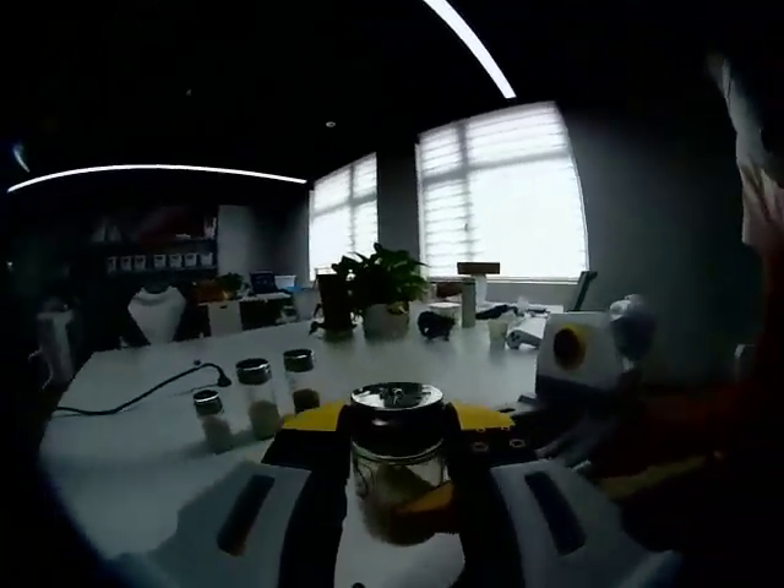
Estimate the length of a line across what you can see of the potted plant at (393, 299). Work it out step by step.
True size ≈ 32.4 cm
Opposite edges: (372, 255), (407, 328)
Size in the image = √((407 − 372)² + (328 − 255)²) = 81 px
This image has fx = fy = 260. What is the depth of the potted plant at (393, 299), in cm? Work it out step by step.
Depth = focal length × true size ÷ size in the image = 260 × 32.4 ÷ 81 = 104.0 cm
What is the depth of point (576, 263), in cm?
178.0
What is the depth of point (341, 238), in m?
3.687
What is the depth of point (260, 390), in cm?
31.5
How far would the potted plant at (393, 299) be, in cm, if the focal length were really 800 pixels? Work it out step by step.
Depth = focal length × true size ÷ size in the image = 800 × 32.4 ÷ 81 = 320.0 cm
